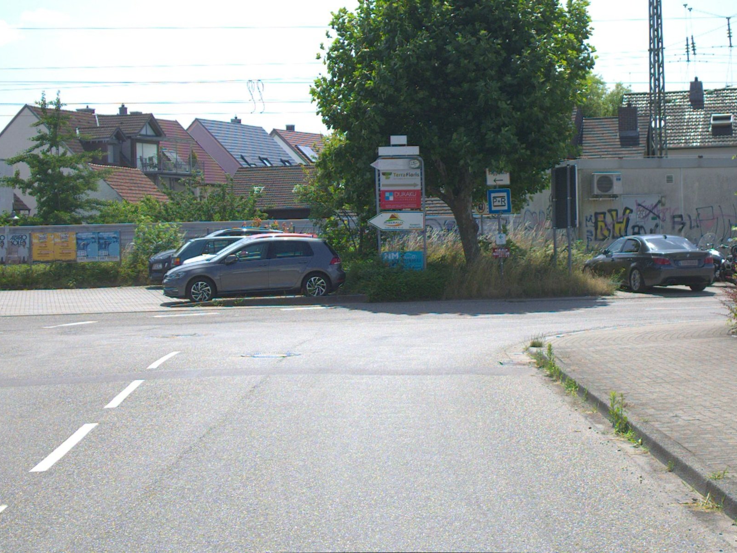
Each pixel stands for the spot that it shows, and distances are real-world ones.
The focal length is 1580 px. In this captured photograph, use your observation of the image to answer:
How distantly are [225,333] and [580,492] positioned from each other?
56.3 feet

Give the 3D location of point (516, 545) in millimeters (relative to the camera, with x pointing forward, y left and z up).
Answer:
(7853, -738, -1332)

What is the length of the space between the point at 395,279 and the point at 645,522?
27.9 metres

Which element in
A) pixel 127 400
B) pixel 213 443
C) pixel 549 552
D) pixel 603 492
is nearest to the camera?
pixel 549 552

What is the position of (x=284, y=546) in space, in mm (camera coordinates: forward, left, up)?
(7889, 418, -1338)

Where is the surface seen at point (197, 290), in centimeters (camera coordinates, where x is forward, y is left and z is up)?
(3597, 389, -32)

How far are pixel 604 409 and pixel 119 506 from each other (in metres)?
6.24

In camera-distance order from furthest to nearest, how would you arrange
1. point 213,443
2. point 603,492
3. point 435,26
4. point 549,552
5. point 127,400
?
1. point 435,26
2. point 127,400
3. point 213,443
4. point 603,492
5. point 549,552

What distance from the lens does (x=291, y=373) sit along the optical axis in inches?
717

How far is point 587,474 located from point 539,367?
886cm

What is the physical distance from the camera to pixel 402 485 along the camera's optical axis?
32.5ft

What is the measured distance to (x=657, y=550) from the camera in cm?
774

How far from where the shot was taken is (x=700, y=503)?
9.17m

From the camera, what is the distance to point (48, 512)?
8.94 metres

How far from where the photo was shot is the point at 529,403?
15.0 m

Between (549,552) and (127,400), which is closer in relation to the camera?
(549,552)

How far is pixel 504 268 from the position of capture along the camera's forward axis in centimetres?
3779

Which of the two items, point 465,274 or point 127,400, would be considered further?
point 465,274

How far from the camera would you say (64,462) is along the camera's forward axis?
36.5ft

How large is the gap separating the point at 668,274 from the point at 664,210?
7881mm

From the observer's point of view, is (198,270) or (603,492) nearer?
(603,492)

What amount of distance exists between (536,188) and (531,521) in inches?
1294

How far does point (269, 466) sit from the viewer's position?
419 inches
